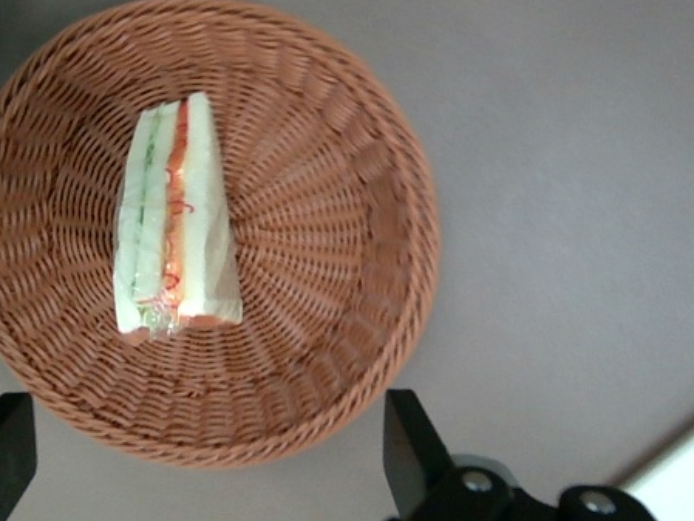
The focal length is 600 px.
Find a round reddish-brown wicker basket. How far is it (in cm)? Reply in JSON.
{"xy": [322, 305], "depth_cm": 40.7}
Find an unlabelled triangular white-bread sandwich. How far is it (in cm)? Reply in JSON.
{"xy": [175, 220], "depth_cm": 32.6}
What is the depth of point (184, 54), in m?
0.381
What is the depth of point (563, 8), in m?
0.380
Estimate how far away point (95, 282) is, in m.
0.417
